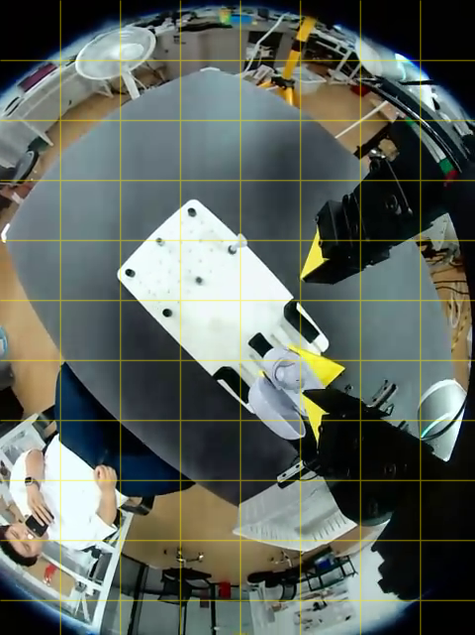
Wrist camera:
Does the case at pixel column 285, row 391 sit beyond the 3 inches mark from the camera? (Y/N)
Y
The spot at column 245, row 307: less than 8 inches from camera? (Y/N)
N
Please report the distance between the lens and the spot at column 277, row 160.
The spot at column 277, row 160 sits about 10.2 inches away.
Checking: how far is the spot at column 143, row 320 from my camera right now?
About 11.1 inches.
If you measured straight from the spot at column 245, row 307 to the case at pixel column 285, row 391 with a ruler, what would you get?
Approximately 6.9 inches.
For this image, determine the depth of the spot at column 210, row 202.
It's roughly 10.4 inches from the lens.
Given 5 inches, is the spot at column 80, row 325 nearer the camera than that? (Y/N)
N
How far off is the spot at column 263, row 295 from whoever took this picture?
11.1 inches or so.
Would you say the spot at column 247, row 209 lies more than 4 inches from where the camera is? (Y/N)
Y
